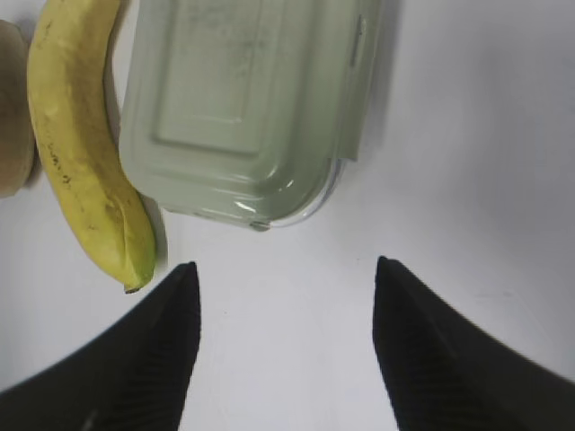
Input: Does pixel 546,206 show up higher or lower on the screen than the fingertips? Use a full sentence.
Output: In the shot, pixel 546,206 appears higher than the fingertips.
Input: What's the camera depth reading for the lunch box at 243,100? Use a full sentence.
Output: From where the picture was taken, the lunch box at 243,100 is about 0.169 m away.
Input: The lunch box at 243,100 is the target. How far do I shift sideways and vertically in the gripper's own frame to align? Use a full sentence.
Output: Aligning the claw with the lunch box at 243,100 in the tool frame takes 0.014 m to the left and 0.038 m up.
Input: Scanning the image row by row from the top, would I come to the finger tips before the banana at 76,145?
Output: No.
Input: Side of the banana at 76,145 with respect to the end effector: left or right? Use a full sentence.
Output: Compared with the jaws, the banana at 76,145 is off to the left.
